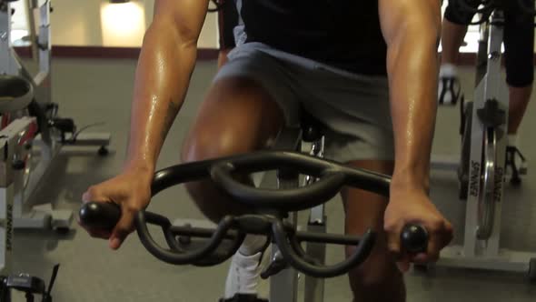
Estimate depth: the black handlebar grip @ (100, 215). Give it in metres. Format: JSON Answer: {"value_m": 1.717}
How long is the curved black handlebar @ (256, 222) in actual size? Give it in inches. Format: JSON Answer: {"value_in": 19.1}
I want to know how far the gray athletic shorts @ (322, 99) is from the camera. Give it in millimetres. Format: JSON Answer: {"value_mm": 2298}
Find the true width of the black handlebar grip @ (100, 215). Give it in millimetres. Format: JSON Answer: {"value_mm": 37}
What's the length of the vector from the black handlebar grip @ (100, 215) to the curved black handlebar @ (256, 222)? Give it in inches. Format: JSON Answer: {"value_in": 8.8}
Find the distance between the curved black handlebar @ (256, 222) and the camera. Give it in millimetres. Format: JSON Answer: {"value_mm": 1675}
